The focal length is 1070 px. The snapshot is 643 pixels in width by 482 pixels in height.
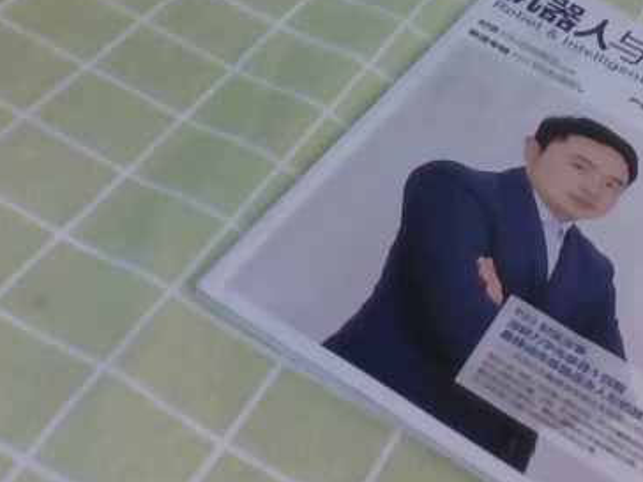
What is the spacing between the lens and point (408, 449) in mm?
369

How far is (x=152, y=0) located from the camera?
0.49 m

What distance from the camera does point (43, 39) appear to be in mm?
463

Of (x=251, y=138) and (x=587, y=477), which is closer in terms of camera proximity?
(x=587, y=477)

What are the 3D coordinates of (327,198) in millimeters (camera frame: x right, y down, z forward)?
(2, -17, 434)

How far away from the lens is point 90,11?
0.48 meters

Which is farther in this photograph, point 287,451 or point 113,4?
point 113,4

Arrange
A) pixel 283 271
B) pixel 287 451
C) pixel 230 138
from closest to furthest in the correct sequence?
1. pixel 287 451
2. pixel 283 271
3. pixel 230 138

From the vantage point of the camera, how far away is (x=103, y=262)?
0.40 m

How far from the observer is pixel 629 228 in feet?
1.49

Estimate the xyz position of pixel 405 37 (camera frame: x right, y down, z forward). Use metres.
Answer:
(0.040, -0.097, 0.510)

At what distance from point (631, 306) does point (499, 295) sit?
2.21 inches

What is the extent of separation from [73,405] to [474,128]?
21.8 cm

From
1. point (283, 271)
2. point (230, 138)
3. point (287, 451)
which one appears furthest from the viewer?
point (230, 138)

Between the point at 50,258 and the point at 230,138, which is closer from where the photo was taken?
the point at 50,258

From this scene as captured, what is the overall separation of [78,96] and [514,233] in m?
0.19

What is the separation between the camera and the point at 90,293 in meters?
0.39

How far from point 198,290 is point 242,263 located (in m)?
0.02

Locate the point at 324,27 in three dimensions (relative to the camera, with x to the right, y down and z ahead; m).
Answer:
(0.001, -0.101, 0.504)

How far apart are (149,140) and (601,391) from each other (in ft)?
0.67

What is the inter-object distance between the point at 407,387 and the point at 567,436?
60 millimetres

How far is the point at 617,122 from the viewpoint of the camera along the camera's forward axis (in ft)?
1.63

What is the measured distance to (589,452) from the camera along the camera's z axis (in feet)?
1.24
